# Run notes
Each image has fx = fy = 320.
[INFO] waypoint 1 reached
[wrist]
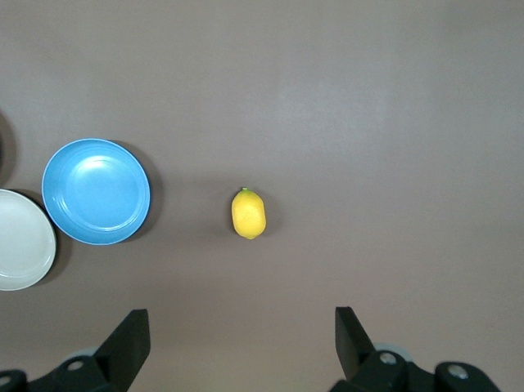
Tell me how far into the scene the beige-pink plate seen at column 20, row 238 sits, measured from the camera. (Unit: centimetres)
About 60.7 cm

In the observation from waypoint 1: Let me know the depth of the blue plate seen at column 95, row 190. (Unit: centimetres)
About 59.4 cm

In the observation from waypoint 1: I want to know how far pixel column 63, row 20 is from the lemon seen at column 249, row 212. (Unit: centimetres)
About 47.3 cm

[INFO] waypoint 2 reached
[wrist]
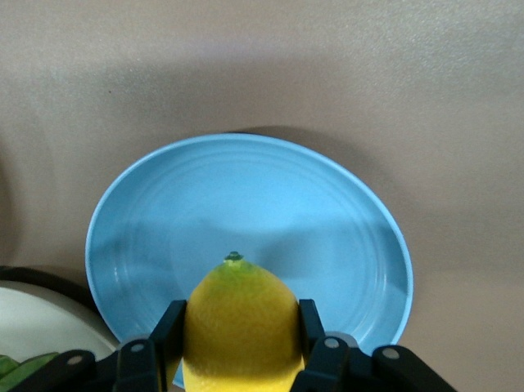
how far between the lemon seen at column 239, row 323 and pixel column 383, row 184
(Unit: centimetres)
About 11.4 cm

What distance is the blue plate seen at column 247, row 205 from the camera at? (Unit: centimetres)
About 19.2 cm

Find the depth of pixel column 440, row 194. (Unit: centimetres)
About 18.3 cm

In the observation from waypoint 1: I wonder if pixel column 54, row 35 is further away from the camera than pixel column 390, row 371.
Yes

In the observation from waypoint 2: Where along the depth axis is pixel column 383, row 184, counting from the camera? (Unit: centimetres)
About 18.5 cm

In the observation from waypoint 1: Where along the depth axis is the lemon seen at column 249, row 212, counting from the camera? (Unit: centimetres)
About 54.4 cm

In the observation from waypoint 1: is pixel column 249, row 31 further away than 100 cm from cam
No

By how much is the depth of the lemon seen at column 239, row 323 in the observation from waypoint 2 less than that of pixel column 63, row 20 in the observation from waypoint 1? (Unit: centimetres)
42.5 cm

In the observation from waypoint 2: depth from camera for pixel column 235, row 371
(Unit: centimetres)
About 12.3 cm

